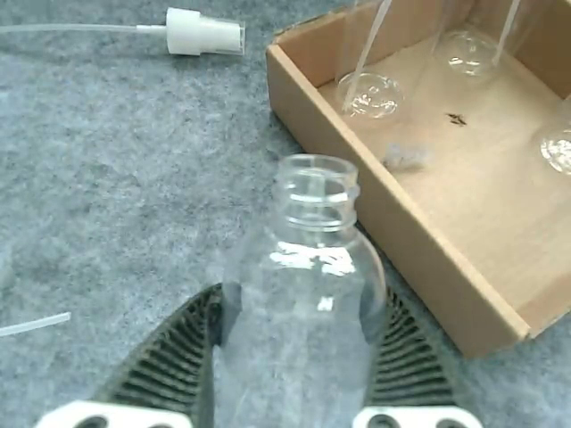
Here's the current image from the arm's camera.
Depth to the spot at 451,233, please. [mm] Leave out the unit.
187
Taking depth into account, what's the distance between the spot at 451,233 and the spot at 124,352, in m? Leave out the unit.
0.149
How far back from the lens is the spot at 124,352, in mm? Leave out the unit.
158
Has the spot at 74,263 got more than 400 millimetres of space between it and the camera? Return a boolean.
False
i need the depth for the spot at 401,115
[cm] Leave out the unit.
21.5
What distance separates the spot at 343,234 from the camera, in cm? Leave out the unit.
9.1
